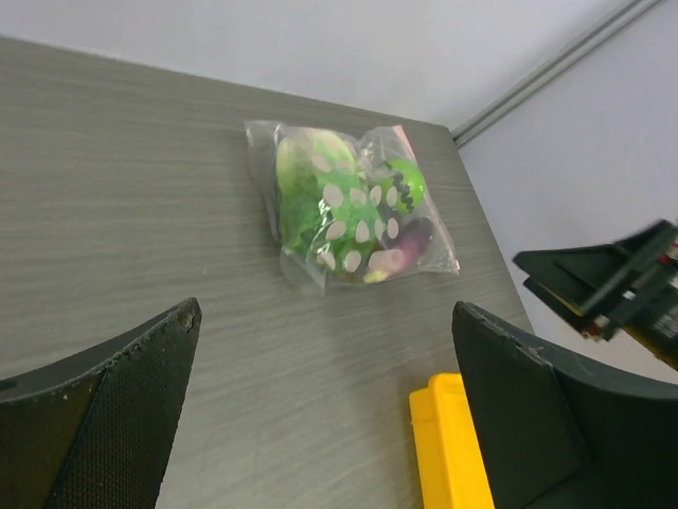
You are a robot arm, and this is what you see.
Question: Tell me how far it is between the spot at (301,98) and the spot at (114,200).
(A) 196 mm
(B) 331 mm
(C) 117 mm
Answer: (B) 331 mm

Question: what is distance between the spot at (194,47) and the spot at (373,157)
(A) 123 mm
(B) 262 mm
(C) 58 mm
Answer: (B) 262 mm

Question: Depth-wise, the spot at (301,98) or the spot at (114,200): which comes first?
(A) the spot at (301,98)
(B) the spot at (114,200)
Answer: (B) the spot at (114,200)

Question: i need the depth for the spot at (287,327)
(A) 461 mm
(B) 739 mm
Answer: (A) 461 mm

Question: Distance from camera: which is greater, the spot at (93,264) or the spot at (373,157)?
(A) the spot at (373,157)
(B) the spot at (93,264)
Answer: (A) the spot at (373,157)

